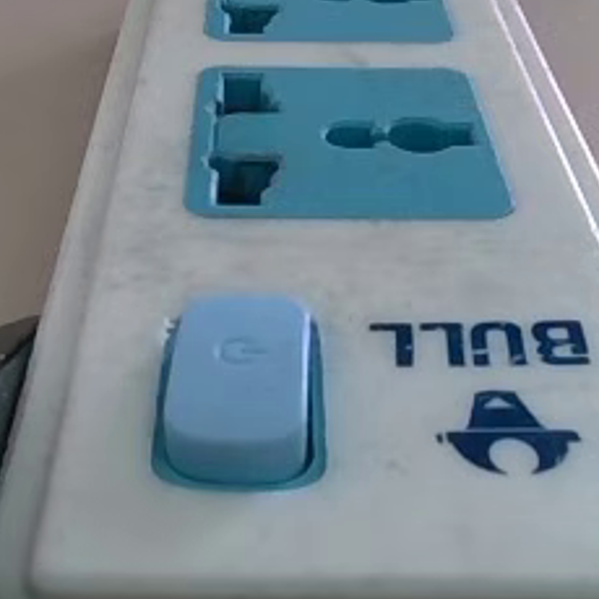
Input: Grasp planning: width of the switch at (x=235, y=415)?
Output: 1.1 centimeters
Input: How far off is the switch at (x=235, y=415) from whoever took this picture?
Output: 7.4 centimeters
